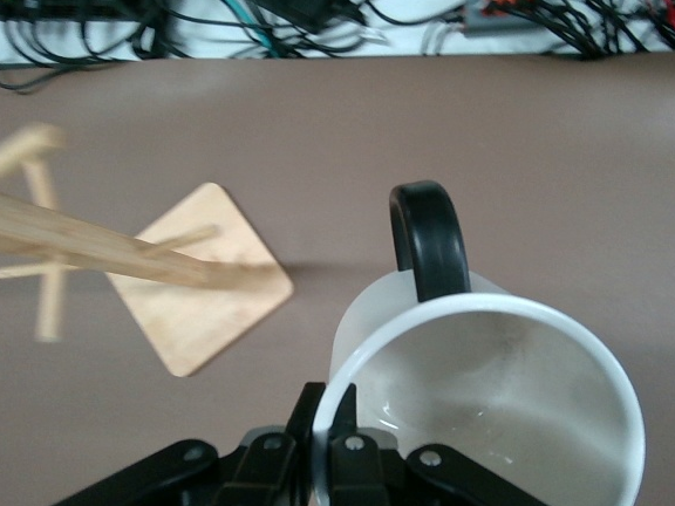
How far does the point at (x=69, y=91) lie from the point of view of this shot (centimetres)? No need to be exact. It's 57cm away.
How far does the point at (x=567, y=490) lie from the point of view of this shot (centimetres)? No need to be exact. It's 15cm away.
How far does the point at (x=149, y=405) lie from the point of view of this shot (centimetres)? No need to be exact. It's 50cm away.
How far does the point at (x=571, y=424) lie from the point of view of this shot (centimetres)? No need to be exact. It's 15cm away.
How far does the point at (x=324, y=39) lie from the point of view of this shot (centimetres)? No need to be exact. It's 55cm away.
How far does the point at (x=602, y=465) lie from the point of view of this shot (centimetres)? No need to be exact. It's 14cm away.
